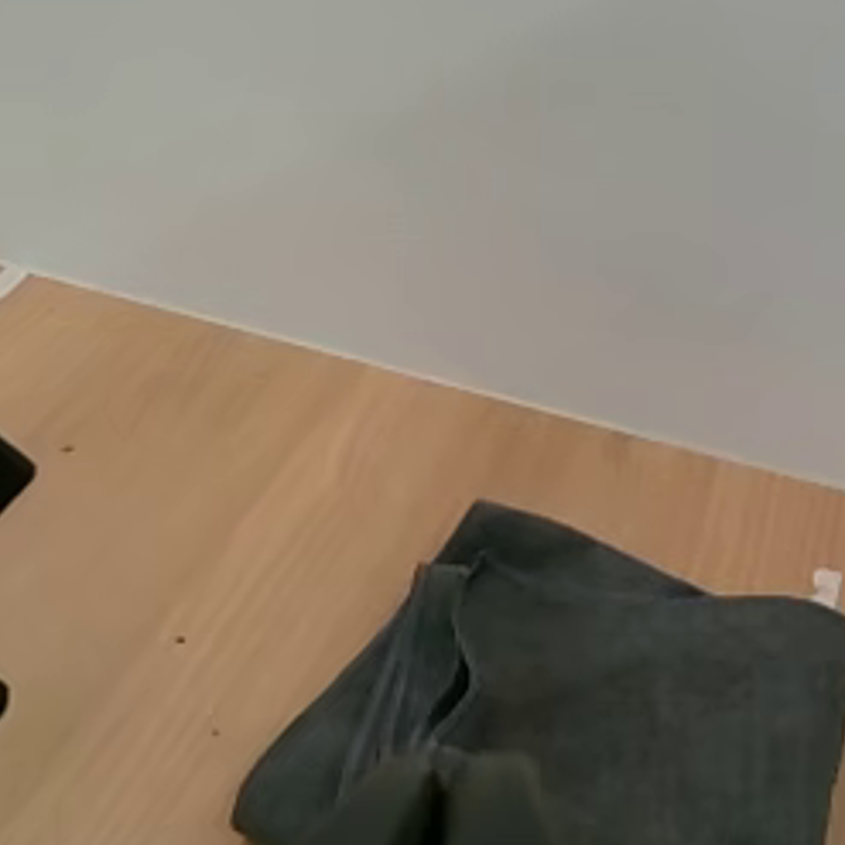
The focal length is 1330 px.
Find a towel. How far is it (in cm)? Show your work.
Pixel: (617, 713)
Opposite edges: (365, 650), (821, 844)
Size in pixels = sqrt((821 - 365)^2 + (844 - 650)^2) = 496 px
Actual size: about 18.3 cm
Depth = focal length * actual size / size in pixels = 1330 * 18.3 / 496 = 49.1 cm
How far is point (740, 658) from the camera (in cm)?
50.8
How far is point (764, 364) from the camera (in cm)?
60.3
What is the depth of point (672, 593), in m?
0.545
